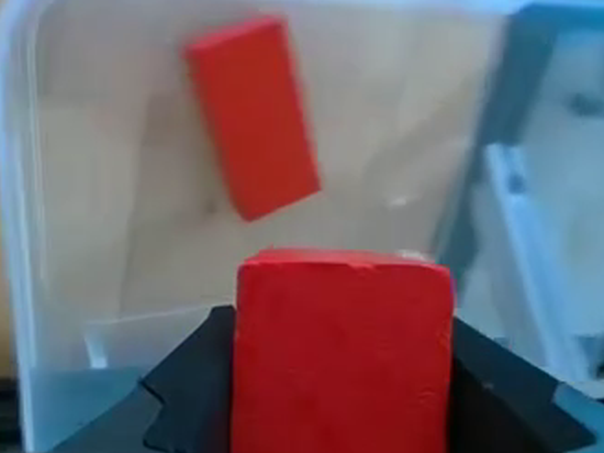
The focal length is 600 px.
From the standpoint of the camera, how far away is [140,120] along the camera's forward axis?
19.1 cm

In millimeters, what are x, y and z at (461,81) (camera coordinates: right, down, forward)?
(64, -59, 245)

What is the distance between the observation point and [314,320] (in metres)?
0.081

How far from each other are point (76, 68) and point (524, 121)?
0.612ft

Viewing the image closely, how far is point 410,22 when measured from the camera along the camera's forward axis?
0.222m

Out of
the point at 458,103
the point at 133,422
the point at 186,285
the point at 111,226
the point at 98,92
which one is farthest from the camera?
the point at 458,103

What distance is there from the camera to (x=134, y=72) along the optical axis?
0.184 metres

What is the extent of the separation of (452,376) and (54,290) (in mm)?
162

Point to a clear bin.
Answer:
(67, 211)

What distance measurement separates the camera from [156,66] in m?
0.187

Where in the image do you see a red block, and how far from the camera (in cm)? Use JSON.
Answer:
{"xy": [342, 340], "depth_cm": 8.1}

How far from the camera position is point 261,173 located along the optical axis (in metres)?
0.206

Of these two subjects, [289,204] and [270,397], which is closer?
[270,397]

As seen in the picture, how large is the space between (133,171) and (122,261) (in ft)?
0.112

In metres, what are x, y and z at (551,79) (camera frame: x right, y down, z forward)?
(0.107, -0.063, 0.264)

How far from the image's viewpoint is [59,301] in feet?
0.669

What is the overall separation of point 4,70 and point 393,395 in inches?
5.82

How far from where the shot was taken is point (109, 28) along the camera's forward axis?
0.175 metres

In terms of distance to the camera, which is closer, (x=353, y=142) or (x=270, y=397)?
(x=270, y=397)
